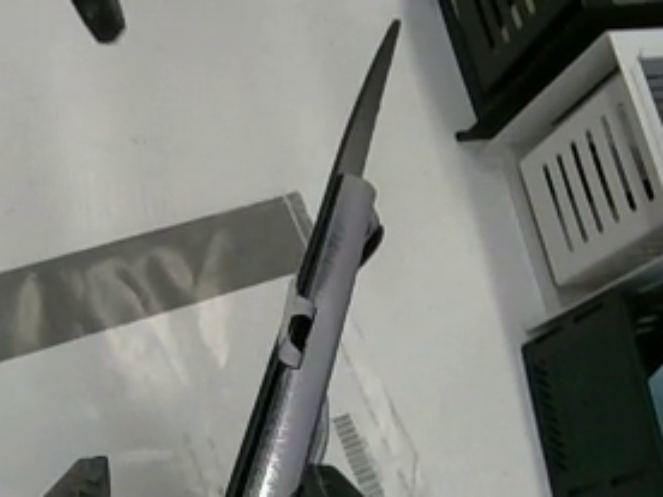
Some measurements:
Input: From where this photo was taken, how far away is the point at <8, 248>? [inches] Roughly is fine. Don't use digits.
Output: eighteen inches
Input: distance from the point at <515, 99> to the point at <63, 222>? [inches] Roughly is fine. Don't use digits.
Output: ten inches
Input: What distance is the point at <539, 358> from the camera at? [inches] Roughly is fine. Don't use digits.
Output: twenty inches
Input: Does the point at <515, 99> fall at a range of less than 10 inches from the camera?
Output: nope
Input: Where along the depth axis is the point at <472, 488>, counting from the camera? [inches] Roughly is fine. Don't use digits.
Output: nineteen inches
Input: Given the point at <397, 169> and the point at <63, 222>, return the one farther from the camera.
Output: the point at <397, 169>
